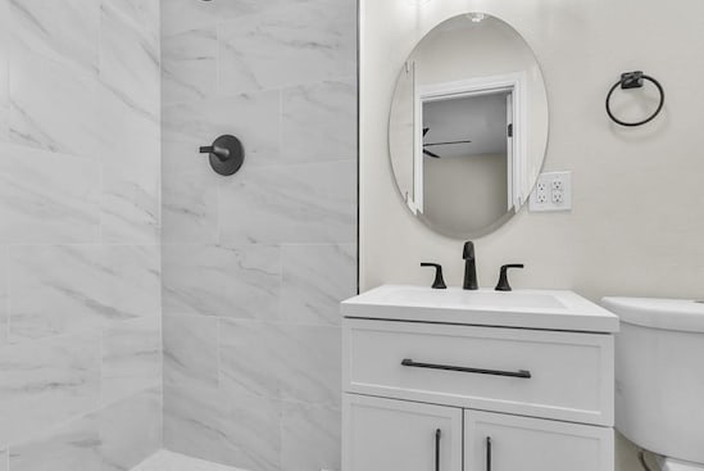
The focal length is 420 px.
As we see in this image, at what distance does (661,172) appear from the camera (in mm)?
1240

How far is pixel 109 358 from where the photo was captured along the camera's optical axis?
151 cm

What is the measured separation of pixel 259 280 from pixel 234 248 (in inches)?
6.6

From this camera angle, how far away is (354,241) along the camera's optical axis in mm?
1476

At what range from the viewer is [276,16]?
1571mm

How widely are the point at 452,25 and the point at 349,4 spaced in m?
0.38

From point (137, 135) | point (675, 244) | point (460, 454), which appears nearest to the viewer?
point (460, 454)

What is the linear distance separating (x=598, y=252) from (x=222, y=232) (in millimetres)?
1315

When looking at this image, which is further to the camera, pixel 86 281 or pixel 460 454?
pixel 86 281

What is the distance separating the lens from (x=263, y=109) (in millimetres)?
1586

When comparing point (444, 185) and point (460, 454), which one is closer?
point (460, 454)

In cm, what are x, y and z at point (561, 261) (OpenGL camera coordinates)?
(65, -8, -132)

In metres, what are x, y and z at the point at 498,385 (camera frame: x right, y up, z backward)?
(0.33, -0.34, -0.97)

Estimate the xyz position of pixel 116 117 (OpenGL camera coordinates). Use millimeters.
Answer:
(-894, 447, -1538)

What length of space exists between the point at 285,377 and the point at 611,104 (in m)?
1.42

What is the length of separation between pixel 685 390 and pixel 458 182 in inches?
31.8

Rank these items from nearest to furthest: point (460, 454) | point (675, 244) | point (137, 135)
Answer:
point (460, 454), point (675, 244), point (137, 135)

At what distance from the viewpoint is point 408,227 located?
1.46 m

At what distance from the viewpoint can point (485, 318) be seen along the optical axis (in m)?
0.97

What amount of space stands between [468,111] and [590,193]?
0.46 m

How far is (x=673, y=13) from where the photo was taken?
1.23 meters

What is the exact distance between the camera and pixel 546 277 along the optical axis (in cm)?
133

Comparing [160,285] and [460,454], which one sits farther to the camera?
[160,285]
